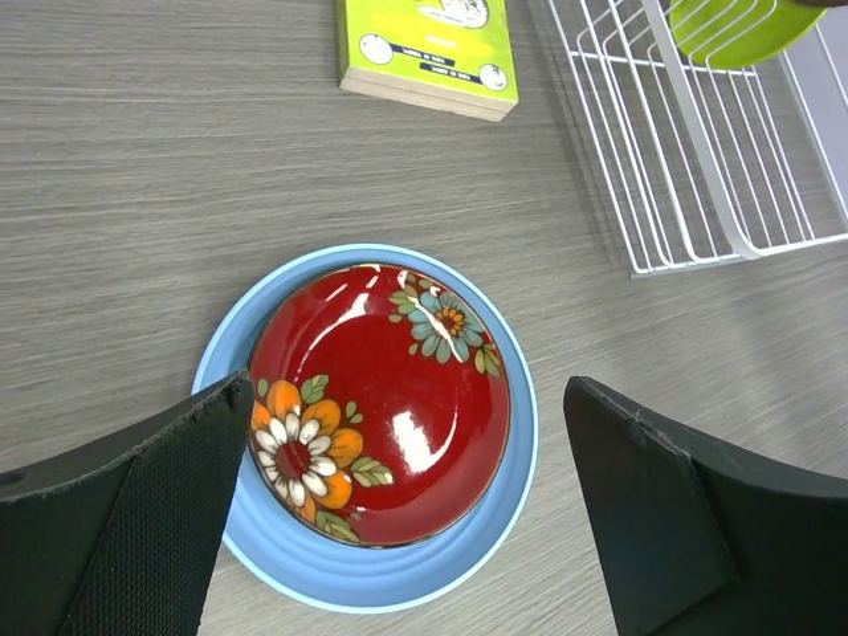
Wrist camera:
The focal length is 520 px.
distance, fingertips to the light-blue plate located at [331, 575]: 16 cm.
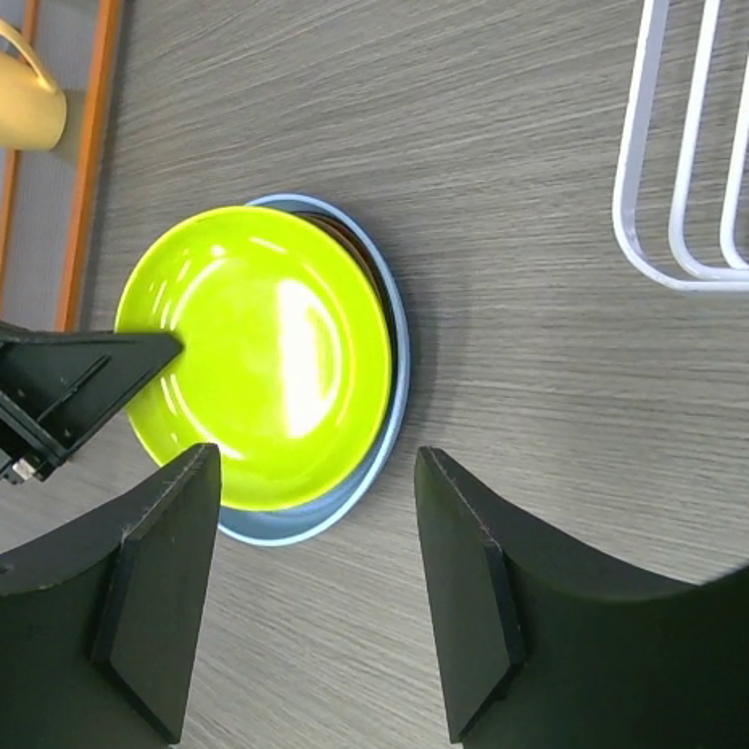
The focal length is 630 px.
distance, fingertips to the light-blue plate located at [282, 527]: 21 cm.
